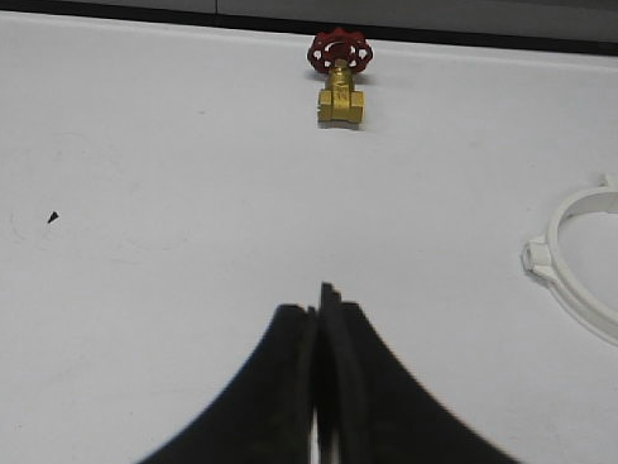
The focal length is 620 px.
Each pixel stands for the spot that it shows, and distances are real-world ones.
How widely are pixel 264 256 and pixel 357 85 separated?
19.4cm

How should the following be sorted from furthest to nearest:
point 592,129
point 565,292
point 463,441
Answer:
point 592,129 → point 565,292 → point 463,441

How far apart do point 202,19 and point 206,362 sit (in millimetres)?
336

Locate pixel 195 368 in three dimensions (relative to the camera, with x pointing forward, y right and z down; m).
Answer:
(0.342, -0.062, 0.074)

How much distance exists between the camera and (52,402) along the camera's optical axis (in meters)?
0.32

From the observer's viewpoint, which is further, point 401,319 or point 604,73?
point 604,73

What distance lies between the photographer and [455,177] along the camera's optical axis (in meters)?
0.45

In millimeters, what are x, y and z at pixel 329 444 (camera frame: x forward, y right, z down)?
(104, 3, 35)

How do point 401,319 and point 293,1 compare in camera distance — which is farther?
point 293,1

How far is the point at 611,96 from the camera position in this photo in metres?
0.53

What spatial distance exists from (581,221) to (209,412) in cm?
41.1

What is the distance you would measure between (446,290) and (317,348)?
28.7 centimetres

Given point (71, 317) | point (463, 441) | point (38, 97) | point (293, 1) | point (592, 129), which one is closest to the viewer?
point (463, 441)

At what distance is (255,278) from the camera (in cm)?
38.2

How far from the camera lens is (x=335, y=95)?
0.47 metres

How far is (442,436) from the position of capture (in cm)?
7.5

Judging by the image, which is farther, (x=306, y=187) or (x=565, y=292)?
(x=306, y=187)

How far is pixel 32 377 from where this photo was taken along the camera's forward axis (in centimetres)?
33.1

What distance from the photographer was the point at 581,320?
37.9 centimetres

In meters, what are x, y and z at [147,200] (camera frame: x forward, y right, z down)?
(0.414, -0.108, -0.021)

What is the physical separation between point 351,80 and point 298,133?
6.0 cm

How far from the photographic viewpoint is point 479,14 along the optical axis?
1.770ft

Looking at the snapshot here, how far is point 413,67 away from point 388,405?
19.18 inches
